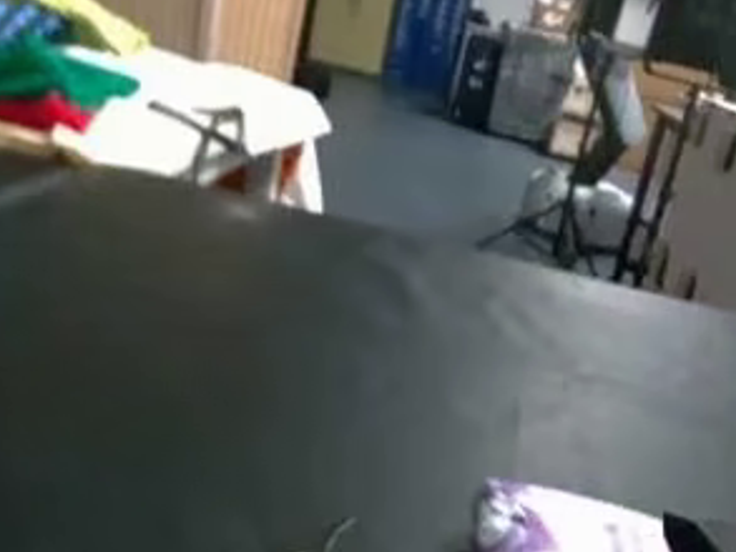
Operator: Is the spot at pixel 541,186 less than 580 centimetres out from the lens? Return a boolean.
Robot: True
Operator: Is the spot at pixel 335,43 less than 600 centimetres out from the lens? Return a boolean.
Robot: False
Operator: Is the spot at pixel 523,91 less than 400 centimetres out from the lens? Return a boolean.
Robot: False
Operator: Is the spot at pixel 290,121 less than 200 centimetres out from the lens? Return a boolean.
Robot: True
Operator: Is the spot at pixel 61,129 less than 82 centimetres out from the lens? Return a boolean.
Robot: True
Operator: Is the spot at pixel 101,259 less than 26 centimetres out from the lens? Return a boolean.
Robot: False
